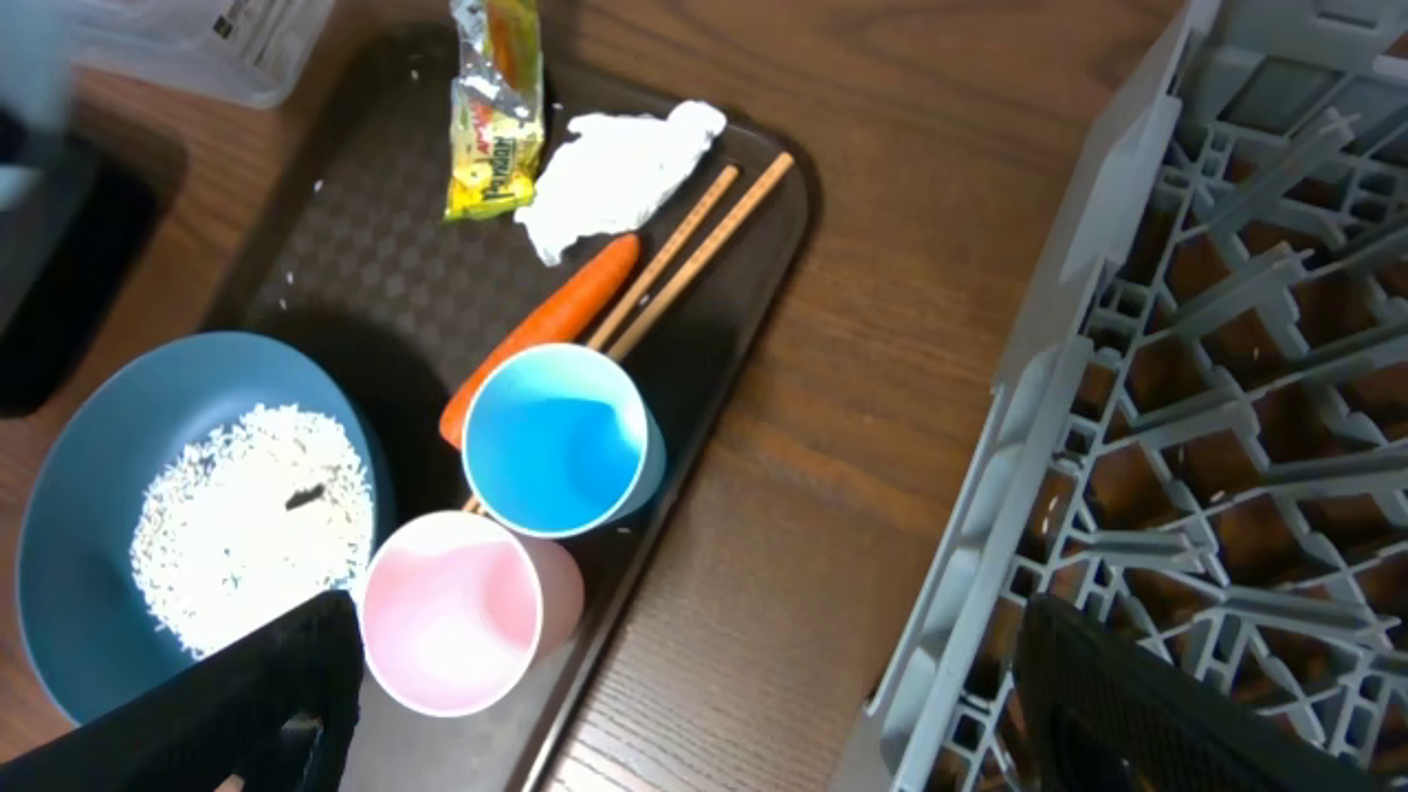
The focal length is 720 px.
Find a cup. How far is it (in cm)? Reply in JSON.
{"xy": [471, 595], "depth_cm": 29.4}
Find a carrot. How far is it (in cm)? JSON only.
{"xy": [568, 309], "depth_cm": 35.8}
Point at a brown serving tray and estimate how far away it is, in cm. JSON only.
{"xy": [392, 289], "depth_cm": 40.3}
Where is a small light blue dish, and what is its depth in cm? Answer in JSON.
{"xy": [183, 392], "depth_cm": 38.7}
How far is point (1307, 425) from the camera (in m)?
0.304
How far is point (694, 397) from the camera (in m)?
0.358
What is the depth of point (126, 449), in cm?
38.3
